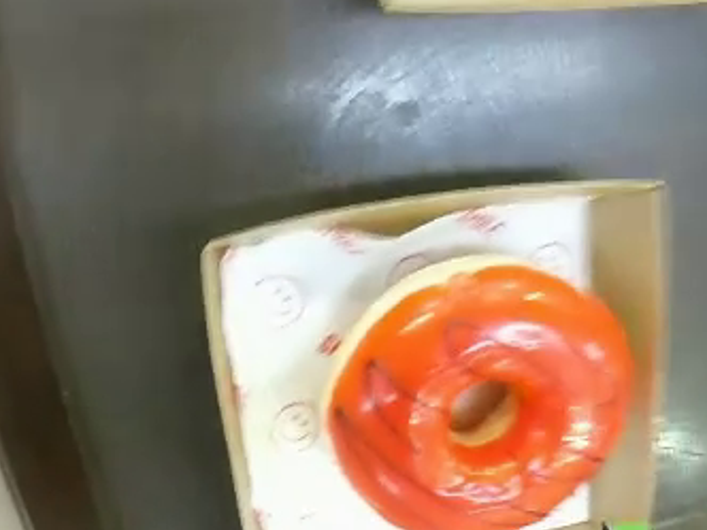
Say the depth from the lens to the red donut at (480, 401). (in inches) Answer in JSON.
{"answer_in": 9.2}
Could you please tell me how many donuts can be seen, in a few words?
Just one donut
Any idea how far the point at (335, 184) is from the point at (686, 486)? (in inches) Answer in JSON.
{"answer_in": 7.5}
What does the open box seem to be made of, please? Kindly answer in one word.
Cardboard
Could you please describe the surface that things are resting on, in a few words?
A dark grey, slightly shiny surface
